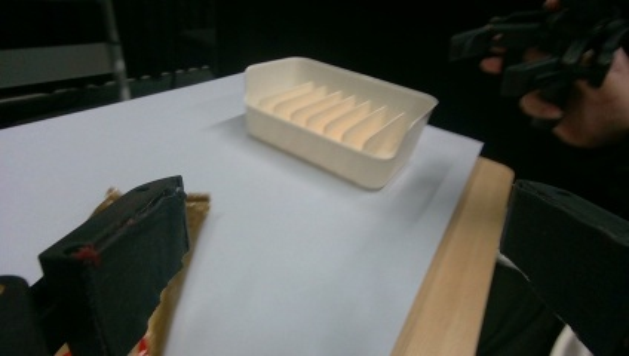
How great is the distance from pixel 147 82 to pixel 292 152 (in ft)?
7.227

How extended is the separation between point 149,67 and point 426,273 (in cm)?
244.6

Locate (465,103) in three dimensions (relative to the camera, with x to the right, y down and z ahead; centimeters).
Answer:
(39.1, -19.6, 83.5)

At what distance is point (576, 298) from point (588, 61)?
290 millimetres

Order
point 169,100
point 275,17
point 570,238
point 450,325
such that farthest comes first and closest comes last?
point 275,17 > point 169,100 > point 450,325 > point 570,238

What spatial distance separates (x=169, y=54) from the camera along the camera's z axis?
2279 millimetres

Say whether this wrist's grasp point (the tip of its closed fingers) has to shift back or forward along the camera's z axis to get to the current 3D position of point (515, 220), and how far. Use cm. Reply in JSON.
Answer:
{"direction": "back", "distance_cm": 3.0}

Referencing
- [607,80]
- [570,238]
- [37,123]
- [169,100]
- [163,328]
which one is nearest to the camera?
[570,238]

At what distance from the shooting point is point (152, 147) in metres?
0.404

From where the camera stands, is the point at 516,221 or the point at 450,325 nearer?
the point at 516,221

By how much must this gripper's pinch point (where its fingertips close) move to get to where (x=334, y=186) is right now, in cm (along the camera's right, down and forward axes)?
(1.4, 0.2, 27.5)

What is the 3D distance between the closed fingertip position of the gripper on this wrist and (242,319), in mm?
162

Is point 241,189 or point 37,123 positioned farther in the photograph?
point 37,123

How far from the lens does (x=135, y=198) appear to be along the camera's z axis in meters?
0.072

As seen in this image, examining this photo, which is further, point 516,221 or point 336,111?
point 336,111

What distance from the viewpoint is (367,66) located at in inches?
39.79

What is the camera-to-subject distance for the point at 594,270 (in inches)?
2.51

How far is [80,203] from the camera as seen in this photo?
0.304 meters

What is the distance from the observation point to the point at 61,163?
1.147 feet

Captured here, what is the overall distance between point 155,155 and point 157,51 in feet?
7.218

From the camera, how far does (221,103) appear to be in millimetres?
549

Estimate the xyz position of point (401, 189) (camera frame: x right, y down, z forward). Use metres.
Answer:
(0.108, 0.013, 0.402)

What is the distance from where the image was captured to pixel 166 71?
7.629 feet

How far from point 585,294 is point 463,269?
0.899 feet

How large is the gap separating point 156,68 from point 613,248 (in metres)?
2.609

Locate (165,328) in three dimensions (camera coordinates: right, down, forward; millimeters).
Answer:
(-98, 98, 209)

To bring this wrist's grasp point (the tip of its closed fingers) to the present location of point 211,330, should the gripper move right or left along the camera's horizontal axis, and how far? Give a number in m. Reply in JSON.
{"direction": "left", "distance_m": 0.081}
